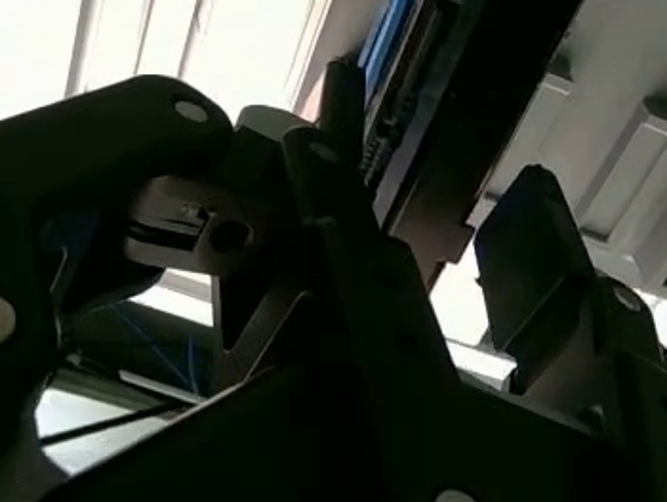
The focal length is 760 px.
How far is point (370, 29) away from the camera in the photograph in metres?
0.247

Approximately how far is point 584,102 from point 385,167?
0.544 feet

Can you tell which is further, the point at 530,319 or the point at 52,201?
the point at 530,319

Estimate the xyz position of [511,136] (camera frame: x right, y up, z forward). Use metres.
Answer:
(0.030, 0.019, 0.123)

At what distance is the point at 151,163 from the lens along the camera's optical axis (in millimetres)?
99

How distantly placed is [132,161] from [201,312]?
258 millimetres

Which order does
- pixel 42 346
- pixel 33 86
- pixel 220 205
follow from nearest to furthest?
pixel 42 346 → pixel 220 205 → pixel 33 86

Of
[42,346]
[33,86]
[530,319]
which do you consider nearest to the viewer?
[42,346]

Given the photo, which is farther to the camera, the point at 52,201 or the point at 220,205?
the point at 220,205

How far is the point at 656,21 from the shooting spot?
24.9cm

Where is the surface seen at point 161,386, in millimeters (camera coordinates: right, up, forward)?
(-293, -230, 1321)

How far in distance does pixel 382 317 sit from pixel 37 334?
0.035 m

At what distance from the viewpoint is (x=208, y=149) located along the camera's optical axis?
0.352 ft

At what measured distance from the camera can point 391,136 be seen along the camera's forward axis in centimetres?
12.6

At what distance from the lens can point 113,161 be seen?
0.307ft

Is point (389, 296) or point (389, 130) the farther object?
point (389, 130)

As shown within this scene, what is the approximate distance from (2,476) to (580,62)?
0.785 ft

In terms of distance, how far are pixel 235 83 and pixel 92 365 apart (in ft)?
3.796

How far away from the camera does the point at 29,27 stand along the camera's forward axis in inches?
11.19

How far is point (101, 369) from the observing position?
4.418 feet

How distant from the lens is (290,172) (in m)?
0.113

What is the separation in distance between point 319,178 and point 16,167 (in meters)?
0.041

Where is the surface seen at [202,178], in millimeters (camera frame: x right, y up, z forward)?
(-18, 10, 107)
